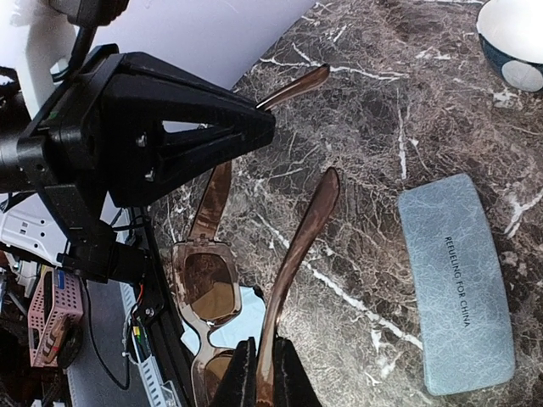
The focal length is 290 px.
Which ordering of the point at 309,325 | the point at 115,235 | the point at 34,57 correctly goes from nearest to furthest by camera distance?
the point at 34,57 → the point at 309,325 → the point at 115,235

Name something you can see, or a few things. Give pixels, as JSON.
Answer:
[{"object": "brown square-framed sunglasses", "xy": [209, 284]}]

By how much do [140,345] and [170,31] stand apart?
0.529m

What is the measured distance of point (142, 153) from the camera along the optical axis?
0.120 meters

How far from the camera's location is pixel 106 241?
379 mm

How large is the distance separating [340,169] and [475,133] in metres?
0.148

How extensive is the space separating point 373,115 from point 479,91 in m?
0.124

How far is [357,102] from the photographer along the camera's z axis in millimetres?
320

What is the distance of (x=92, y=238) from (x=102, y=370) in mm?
508

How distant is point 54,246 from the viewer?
1.049 ft

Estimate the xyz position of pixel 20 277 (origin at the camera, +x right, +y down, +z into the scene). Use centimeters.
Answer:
(-102.2, 30.9, 90.3)

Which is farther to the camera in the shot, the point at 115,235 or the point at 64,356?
the point at 64,356

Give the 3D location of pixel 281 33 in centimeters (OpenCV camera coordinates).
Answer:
(3.4, -33.2, 49.9)

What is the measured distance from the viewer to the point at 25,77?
0.250 feet

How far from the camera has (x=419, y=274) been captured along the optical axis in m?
0.186

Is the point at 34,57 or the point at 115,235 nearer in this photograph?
the point at 34,57

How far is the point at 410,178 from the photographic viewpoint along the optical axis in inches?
9.88

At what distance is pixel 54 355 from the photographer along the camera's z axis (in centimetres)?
49.2
